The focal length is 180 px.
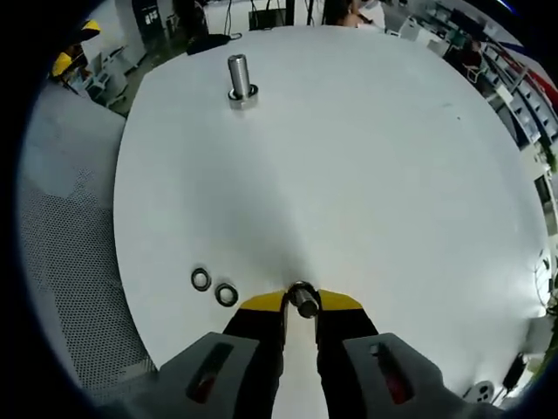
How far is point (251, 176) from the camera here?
0.159 m

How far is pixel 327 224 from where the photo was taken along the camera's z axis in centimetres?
14.6

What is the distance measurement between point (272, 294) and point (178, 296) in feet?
0.304

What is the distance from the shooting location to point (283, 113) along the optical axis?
0.612 ft

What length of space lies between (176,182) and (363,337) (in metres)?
0.191

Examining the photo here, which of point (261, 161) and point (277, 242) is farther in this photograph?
point (261, 161)

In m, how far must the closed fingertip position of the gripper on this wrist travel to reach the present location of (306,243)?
0.032

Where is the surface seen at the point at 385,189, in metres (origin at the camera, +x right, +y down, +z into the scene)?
(0.088, -0.019, 0.159)

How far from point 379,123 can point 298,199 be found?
0.471 feet

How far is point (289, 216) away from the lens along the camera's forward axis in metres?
0.148

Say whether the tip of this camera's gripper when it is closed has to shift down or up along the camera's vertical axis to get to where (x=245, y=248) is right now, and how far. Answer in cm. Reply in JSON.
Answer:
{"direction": "up", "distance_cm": 2.6}

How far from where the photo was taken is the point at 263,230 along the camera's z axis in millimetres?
144

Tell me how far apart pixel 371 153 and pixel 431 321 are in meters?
0.184

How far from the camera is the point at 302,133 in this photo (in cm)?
17.6

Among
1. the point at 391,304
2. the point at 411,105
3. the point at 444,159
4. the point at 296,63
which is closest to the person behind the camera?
the point at 391,304

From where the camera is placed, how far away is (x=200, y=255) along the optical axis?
13.5 cm

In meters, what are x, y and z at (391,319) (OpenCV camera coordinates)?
(0.083, 0.093, 0.120)

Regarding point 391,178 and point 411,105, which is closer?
point 391,178

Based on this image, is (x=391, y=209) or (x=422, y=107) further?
(x=422, y=107)

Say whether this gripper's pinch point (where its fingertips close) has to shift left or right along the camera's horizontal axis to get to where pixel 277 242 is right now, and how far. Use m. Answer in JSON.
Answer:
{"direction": "left", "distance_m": 0.023}

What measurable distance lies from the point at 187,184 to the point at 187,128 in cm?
8.1

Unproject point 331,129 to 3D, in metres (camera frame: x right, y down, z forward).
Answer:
(0.041, -0.085, 0.180)

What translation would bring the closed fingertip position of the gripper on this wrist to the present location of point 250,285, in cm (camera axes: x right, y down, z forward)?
(-4.3, 0.2, 0.1)

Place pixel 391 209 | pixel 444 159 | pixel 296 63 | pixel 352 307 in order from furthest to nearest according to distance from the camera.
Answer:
pixel 296 63 > pixel 444 159 > pixel 391 209 > pixel 352 307

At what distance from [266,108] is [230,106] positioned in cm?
4.7

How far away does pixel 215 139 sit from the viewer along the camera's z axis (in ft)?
0.568

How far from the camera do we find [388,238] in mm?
144
